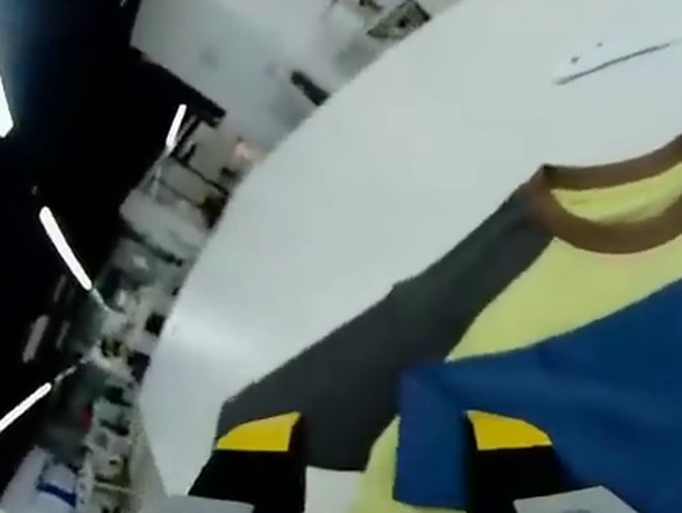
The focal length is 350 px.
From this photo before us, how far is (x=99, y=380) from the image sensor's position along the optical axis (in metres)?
4.619

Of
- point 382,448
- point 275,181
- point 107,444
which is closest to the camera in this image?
point 382,448

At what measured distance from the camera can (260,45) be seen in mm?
2318

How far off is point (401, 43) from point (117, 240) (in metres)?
5.674

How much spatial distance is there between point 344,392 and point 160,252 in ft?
19.349

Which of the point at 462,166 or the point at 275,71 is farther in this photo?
the point at 275,71

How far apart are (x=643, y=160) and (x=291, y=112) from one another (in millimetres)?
2917

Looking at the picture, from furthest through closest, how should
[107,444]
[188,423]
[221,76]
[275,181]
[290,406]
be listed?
[107,444], [221,76], [275,181], [188,423], [290,406]

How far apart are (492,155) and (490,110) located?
7.6cm

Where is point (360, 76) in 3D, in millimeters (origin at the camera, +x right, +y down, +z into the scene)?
(48, -552, 971)

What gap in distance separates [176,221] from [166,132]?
152.3 centimetres

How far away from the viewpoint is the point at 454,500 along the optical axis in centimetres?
14.1

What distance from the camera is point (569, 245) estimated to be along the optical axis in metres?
0.173

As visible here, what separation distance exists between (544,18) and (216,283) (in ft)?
3.088

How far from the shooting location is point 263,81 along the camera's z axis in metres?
2.594

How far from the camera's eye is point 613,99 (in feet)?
0.619

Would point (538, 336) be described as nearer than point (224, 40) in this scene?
Yes

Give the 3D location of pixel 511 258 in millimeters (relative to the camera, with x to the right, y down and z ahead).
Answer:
(108, 1, 203)

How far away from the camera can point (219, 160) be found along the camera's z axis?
523.0cm

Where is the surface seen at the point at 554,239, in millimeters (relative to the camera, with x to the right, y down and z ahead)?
(129, -11, 183)

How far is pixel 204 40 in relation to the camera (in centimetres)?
238.5

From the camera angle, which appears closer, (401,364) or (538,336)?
(538,336)

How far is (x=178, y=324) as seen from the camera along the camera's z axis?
3.742ft
